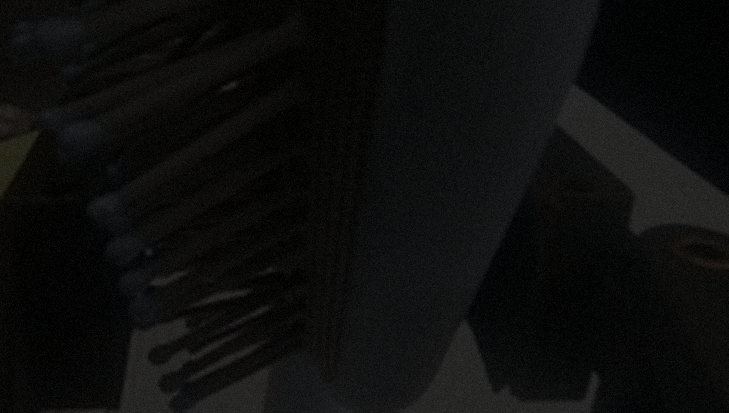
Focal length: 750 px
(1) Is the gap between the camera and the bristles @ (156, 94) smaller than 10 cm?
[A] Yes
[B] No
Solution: A
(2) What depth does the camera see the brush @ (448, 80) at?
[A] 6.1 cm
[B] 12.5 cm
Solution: A
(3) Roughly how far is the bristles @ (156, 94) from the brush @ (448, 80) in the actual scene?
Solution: 2.7 cm
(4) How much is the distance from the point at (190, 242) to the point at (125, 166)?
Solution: 1.1 cm
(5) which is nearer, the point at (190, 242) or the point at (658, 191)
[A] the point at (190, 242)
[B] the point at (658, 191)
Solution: A
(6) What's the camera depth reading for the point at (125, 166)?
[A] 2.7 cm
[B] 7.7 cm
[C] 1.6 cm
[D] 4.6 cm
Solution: B
